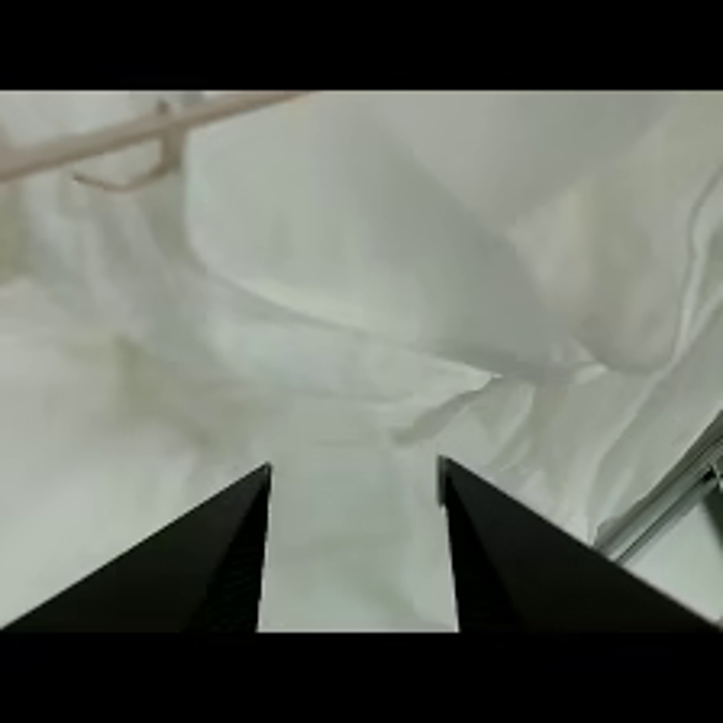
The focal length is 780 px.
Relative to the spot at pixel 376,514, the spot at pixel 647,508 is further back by ten centimetres.
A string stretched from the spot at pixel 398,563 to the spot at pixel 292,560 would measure six centimetres.
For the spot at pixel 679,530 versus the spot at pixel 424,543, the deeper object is the spot at pixel 679,530.
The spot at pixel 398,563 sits forty-two centimetres from the camera.
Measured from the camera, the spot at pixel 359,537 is forty-one centimetres away.
